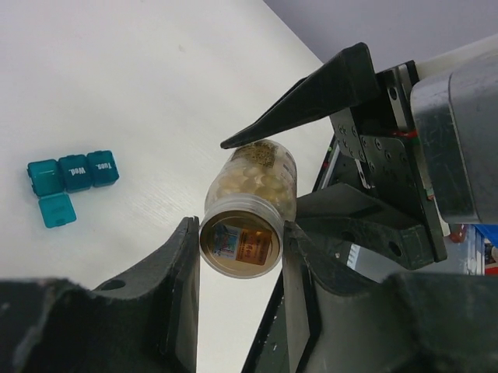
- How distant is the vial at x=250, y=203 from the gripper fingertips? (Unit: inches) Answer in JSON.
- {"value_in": 0.7}
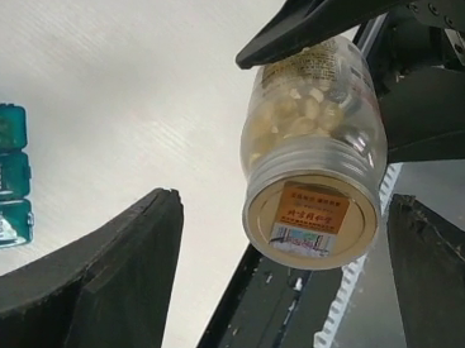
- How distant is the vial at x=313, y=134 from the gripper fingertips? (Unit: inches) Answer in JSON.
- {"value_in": 0.8}
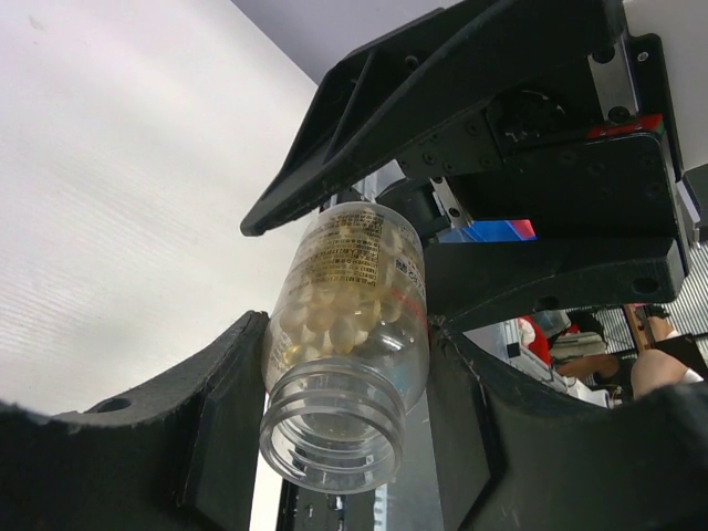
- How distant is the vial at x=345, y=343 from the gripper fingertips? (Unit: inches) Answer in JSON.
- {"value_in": 1.5}
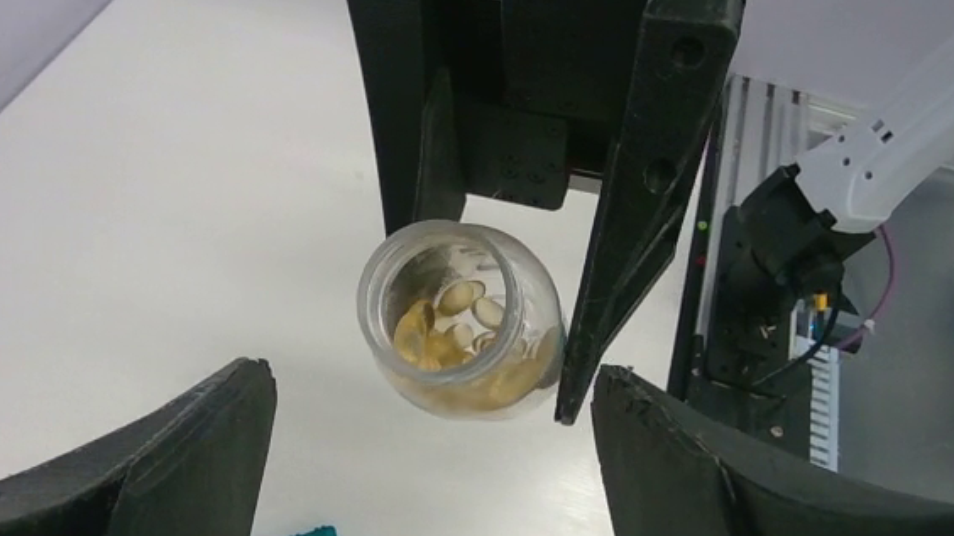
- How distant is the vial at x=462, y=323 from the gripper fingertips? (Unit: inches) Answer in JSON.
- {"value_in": 0.8}
